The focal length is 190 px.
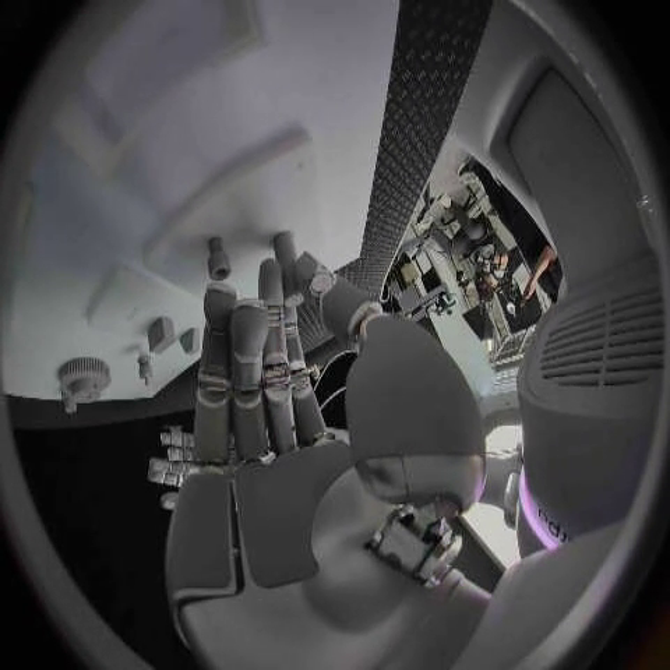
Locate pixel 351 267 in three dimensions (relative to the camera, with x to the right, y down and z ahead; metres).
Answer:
(0.031, -0.077, 0.263)

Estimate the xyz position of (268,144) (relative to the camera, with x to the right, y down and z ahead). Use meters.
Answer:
(-0.030, -0.075, 0.071)

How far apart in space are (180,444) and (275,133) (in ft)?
1.030

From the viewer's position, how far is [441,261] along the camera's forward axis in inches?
101.45

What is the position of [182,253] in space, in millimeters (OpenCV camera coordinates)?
(-89, -39, 88)

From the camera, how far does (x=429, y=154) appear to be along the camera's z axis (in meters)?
0.131

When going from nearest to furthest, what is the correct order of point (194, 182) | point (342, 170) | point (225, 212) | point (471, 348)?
point (194, 182)
point (225, 212)
point (342, 170)
point (471, 348)

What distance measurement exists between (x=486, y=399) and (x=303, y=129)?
4497mm

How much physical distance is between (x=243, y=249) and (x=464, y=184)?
2647 millimetres

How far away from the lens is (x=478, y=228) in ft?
5.550

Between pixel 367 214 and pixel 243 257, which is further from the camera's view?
pixel 367 214

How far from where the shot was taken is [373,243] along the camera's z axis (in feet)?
0.774

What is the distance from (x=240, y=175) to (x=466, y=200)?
2.923 meters

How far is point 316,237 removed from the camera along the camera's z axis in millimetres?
157

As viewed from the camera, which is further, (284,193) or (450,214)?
(450,214)

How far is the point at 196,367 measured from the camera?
24.6 centimetres

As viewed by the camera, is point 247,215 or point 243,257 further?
point 243,257

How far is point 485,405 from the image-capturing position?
116.57 inches

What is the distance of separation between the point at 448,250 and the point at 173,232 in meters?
2.776

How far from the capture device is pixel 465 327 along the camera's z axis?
3104 millimetres

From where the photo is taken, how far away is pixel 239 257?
122 millimetres

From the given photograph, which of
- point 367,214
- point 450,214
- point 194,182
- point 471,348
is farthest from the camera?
point 471,348
